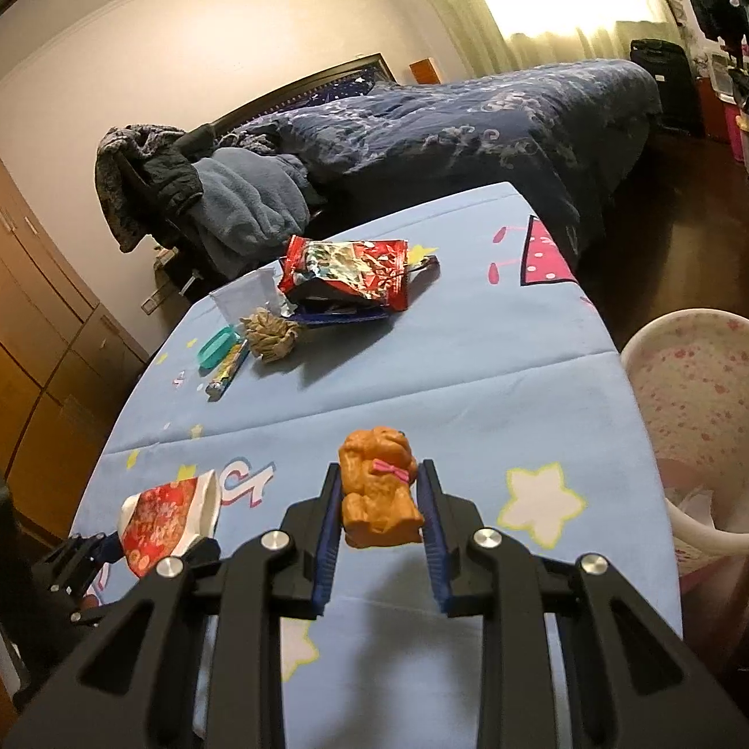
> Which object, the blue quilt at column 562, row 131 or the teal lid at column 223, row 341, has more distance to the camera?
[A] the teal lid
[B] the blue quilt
B
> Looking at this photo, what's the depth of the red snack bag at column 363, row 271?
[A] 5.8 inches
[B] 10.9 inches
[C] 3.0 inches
B
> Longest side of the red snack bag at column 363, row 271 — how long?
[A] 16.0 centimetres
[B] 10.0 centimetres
B
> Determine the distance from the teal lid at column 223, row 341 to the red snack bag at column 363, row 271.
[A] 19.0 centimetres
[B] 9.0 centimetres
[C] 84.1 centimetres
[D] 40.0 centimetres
A
